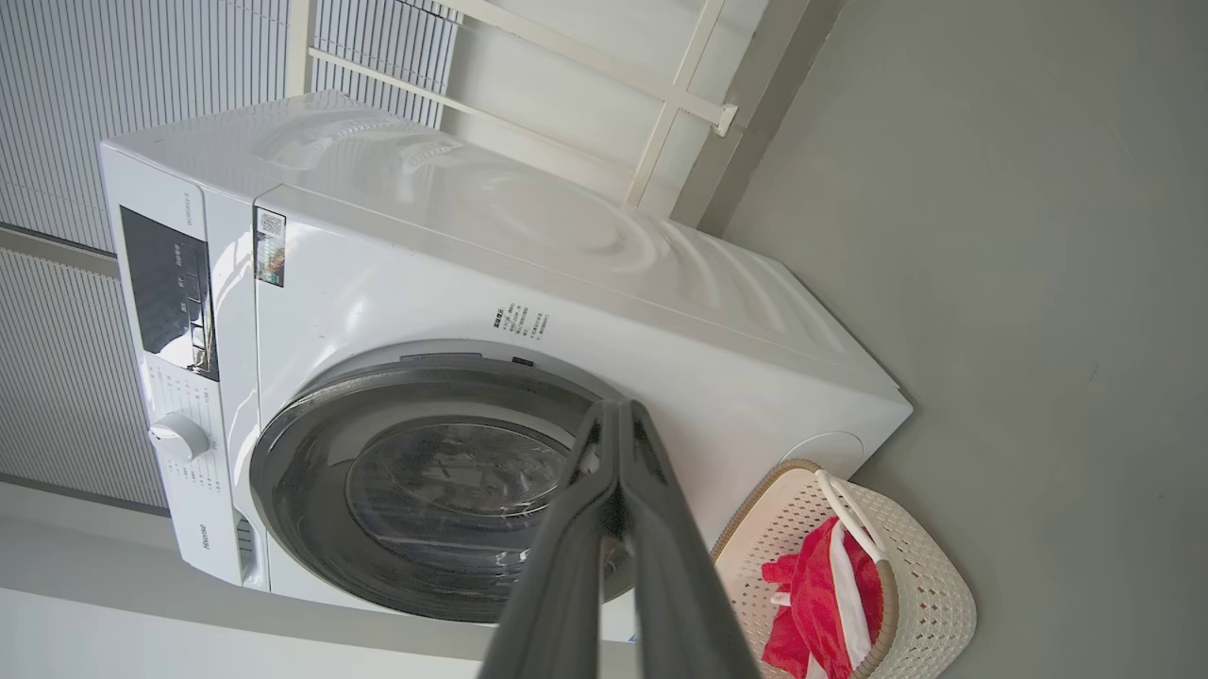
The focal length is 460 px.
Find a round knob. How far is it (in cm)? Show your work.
Location: (178, 437)
Opposite edges: (163, 417), (194, 458)
Span in the image = sqrt((194 - 163)**2 + (458 - 417)**2) = 51 px
Actual span ~ 5.4 cm
Depth = focal length * actual span / span in the image = 460 * 5.4 / 51 = 48.7 cm
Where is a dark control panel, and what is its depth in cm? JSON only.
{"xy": [171, 291], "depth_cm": 40.7}
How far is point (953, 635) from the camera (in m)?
0.356
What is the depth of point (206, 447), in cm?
49.9
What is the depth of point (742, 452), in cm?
51.9
